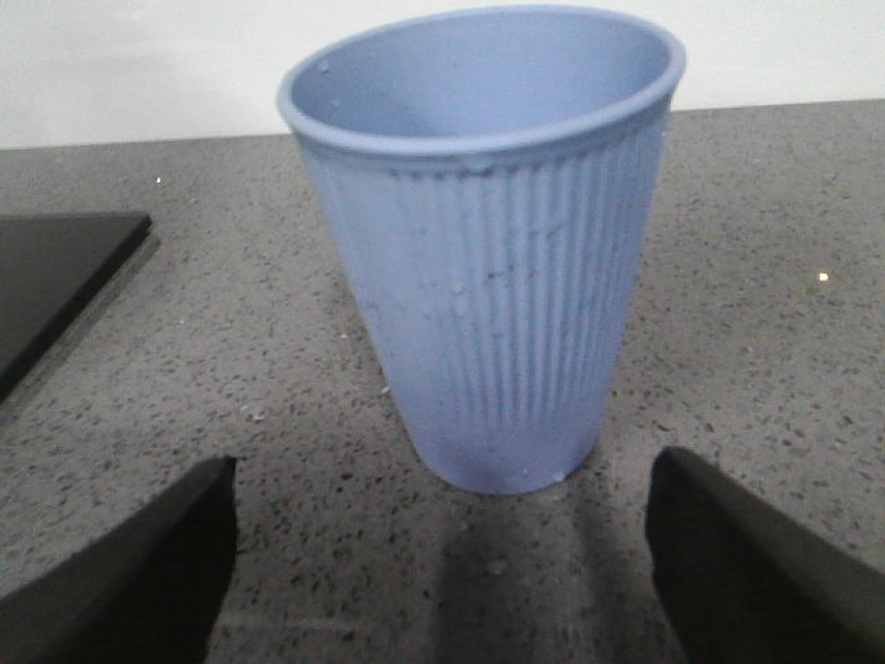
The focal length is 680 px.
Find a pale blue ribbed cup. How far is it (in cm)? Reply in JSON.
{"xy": [480, 144], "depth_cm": 11.1}
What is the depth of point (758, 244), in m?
0.271
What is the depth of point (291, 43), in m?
0.366
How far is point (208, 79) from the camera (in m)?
0.384
